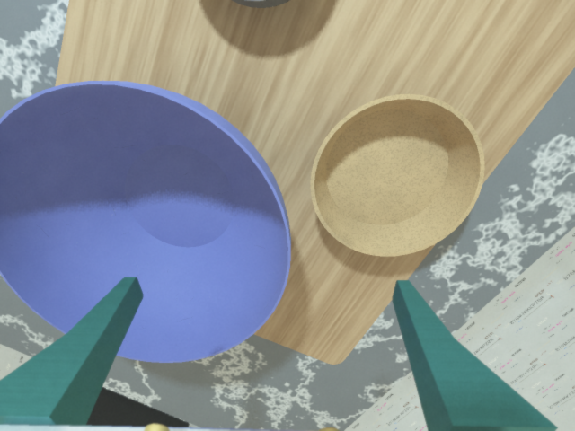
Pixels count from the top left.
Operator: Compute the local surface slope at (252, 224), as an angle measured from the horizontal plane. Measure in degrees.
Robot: 43
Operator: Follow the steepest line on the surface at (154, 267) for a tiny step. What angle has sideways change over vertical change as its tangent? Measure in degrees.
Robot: 47
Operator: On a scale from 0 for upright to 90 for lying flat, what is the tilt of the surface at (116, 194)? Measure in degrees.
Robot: 53
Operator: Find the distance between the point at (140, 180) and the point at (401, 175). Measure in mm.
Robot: 197
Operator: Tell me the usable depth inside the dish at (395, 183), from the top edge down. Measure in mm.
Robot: 28
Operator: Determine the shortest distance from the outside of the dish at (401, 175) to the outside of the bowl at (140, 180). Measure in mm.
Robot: 25
